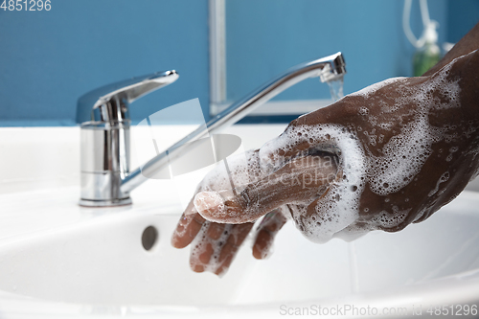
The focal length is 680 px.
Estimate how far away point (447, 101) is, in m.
0.429
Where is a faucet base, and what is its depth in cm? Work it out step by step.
Position in the image: (104, 202)
Edge pixels: (79, 203), (131, 202)
Size in pixels = √((131 - 79)² + (203 - 202)²) = 52 px
True size ≈ 4.7 cm
Distance from the camera = focal length × true size / size in pixels = 680 × 4.7 / 52 = 61.5 cm
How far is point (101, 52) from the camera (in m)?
0.694
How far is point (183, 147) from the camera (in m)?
0.541
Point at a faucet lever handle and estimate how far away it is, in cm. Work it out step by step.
Position in the image: (120, 97)
Edge pixels: (77, 115), (176, 72)
Size in pixels = √((176 - 77)² + (115 - 72)²) = 108 px
True size ≈ 9.3 cm
Distance from the camera = focal length × true size / size in pixels = 680 × 9.3 / 108 = 58.6 cm
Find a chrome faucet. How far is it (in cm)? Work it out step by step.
Position in the image: (117, 125)
Edge pixels: (80, 162), (341, 56)
Size in pixels = √((341 - 80)² + (162 - 56)²) = 282 px
True size ≈ 24.3 cm
Distance from the camera = focal length × true size / size in pixels = 680 × 24.3 / 282 = 58.6 cm
